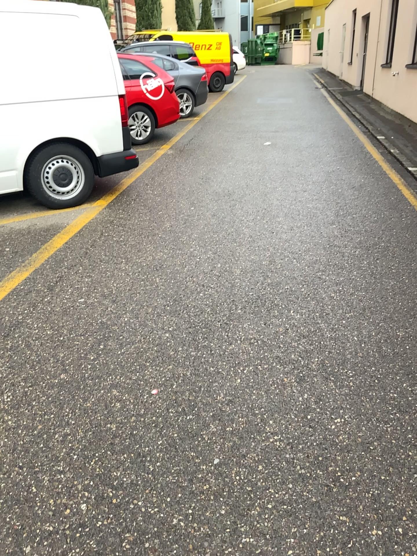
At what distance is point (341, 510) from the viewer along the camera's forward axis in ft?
5.48

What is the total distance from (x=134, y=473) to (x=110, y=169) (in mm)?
3778

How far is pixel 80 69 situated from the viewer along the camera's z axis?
4.46 meters

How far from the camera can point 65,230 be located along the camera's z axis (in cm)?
429

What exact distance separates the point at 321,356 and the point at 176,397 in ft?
2.75

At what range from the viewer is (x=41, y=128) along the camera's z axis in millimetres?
4359

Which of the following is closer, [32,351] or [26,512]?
[26,512]

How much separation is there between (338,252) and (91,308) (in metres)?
2.05

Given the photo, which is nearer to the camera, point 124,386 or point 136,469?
point 136,469

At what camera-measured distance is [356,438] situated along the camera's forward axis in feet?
6.47

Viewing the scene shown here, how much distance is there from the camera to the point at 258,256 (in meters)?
3.74

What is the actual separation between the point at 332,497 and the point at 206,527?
0.48 m

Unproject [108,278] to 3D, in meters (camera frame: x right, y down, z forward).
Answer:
(-0.73, 0.04, 3.39)

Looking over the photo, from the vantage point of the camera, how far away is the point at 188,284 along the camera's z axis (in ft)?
10.8

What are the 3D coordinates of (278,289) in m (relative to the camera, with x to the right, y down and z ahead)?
(0.49, 0.12, 3.24)

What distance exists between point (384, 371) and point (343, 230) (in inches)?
81.1

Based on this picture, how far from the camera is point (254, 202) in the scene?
488 centimetres

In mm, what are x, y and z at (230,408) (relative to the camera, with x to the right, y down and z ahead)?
(105, 635, 2152)

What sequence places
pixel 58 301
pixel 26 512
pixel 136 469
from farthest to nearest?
pixel 58 301 → pixel 136 469 → pixel 26 512

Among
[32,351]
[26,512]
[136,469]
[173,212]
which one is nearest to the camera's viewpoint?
[26,512]

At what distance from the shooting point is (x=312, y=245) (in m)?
3.94

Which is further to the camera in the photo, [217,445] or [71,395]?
[71,395]

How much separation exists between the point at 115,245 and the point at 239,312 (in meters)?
1.50
